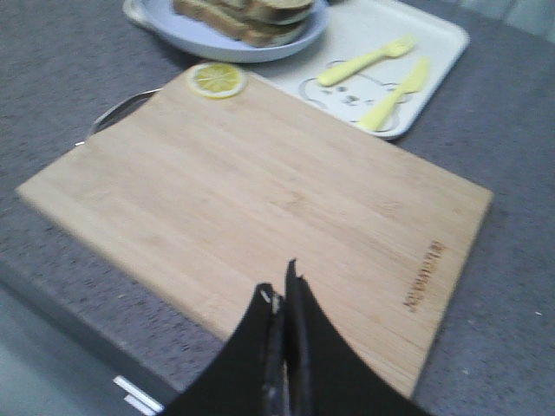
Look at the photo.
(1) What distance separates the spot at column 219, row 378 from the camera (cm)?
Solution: 7.1
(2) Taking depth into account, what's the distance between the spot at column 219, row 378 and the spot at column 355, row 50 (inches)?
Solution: 20.8
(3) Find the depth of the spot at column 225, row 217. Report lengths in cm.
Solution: 34.3
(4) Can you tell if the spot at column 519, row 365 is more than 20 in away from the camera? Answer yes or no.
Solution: no
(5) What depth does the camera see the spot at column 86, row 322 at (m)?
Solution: 0.300
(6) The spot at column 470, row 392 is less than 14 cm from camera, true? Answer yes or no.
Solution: no
